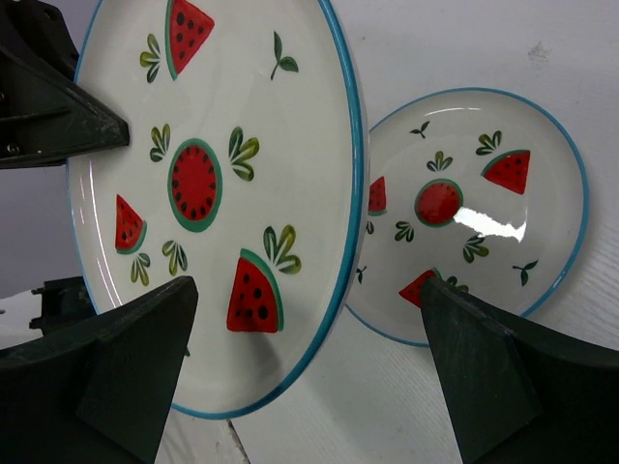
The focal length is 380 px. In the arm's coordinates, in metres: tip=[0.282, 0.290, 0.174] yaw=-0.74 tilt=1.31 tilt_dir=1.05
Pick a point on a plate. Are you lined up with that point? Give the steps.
Plate: at (478, 203)
Where the gripper would land, going straight down: (306, 283)
Offset right in the picture: about 0.027 m
Offset up in the picture: about 0.087 m
Picture right, in the arm's axes = (cos(yaw), sin(yaw)) = (cos(-0.74), sin(-0.74)) = (0.738, -0.674)
Picture up, in the arm's axes = (-sin(yaw), cos(yaw)) = (0.674, 0.738)
Move = offset right * picture right + offset up * picture up = 0.027 * (0.738, -0.674) + 0.087 * (0.674, 0.738) = (0.079, 0.046) m
Goal = tip + move = (0.282, 0.290) + (0.079, 0.046) = (0.361, 0.336) m
Length of the move = sqrt(0.079^2 + 0.046^2) = 0.091 m
Lined up (within 0.02 m)? 0.091 >= 0.02, so no
